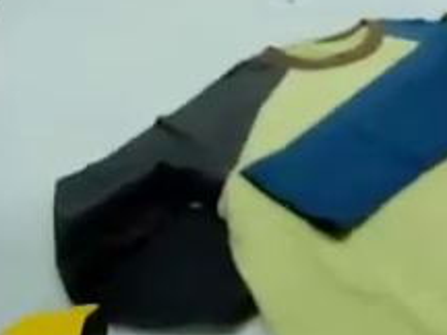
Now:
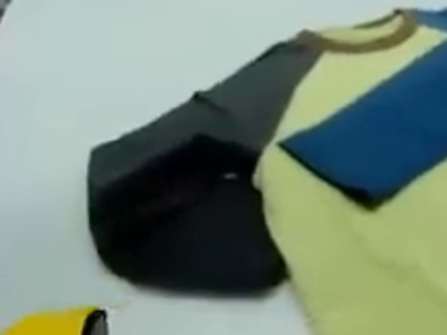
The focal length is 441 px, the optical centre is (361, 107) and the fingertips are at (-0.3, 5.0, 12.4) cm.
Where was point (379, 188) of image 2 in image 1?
[346, 216]
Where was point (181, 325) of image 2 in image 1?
out of view
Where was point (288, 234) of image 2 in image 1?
[255, 266]
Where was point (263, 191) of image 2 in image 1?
[229, 221]
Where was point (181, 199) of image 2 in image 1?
[145, 231]
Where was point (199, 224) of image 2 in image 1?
[165, 257]
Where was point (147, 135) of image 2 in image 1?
[111, 165]
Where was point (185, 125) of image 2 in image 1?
[147, 153]
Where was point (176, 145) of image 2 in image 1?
[139, 176]
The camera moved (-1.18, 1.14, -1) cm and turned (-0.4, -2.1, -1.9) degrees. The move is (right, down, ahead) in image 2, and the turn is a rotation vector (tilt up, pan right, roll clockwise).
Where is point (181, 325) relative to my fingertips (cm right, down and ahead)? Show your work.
In image 1: out of view, so can't triangulate
Depth ≈ 21.0 cm
Right of the camera ≈ -10.1 cm
Down from the camera ≈ 12.3 cm
From the fingertips = (right, down, depth) − fingertips = (-10.1, 12.3, 21.0) − (-0.3, 5.0, 12.4) = (-9.8, 7.3, 8.6) cm
Would the fingertips close on that exact spot? no
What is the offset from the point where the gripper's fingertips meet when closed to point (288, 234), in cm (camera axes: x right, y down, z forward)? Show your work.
In image 1: (255, 266)
Lens distortion: too large to triangulate
Depth ≈ 25.9 cm
Right of the camera ≈ -4.4 cm
Down from the camera ≈ 7.8 cm
From the fingertips = (right, down, depth) − fingertips = (-4.4, 7.8, 25.9) − (-0.3, 5.0, 12.4) = (-4.1, 2.8, 13.5) cm
Would the fingertips close on that exact spot? no
